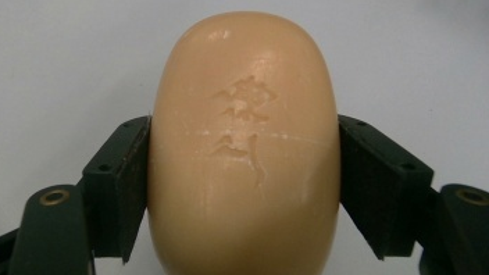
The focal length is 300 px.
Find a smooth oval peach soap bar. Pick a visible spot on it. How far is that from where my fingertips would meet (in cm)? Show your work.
Where the fingertips would meet: at (234, 139), depth ≈ 11.4 cm
Smooth oval peach soap bar: at (243, 152), depth ≈ 7.4 cm
Forward = object depth - fingertip depth = 7.4 - 11.4 = -4.0 cm
Right of the fingertips ≈ -0.1 cm
Down from the fingertips ≈ 0.1 cm
Straight-line distance = √(forward² + right² + down²) = √((-4.0)² + (-0.1)² + 0.1²) = 4.0 cm
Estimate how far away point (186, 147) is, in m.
0.077
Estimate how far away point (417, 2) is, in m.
0.204
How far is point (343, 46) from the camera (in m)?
0.190
